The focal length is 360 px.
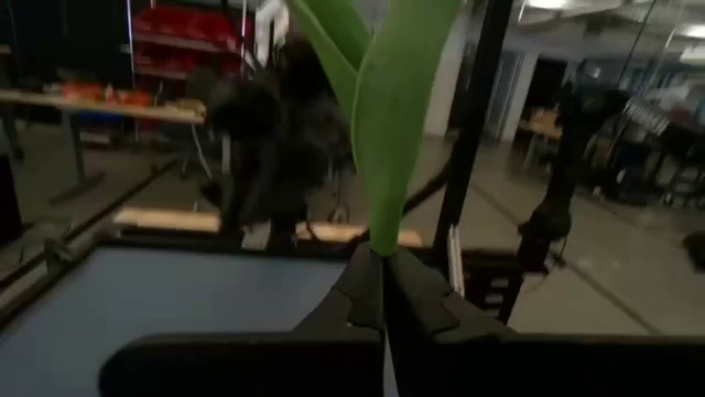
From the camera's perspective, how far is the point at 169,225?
82.7 cm

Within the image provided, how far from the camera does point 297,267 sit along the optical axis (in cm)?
75.7

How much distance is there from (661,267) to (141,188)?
462.7 centimetres

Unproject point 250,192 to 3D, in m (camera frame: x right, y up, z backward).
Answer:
(-0.090, 0.008, -0.307)

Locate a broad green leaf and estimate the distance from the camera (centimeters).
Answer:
[382,225], 10.5 centimeters

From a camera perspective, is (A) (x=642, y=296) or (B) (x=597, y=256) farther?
(B) (x=597, y=256)

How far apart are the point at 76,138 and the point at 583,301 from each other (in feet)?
13.399

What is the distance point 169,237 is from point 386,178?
798 millimetres

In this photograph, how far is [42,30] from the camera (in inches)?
138.82

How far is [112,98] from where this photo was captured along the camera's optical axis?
2640 mm

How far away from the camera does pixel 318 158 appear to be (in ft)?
1.016

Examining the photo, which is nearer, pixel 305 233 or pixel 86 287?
pixel 86 287

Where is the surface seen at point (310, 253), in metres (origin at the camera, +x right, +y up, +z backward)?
(-0.099, -0.113, -0.791)

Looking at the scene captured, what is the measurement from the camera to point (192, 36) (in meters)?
3.779

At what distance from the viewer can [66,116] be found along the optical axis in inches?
111.06

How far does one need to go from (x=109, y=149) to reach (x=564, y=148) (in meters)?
4.623

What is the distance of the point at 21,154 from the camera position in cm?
346.5

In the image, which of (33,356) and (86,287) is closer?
(33,356)
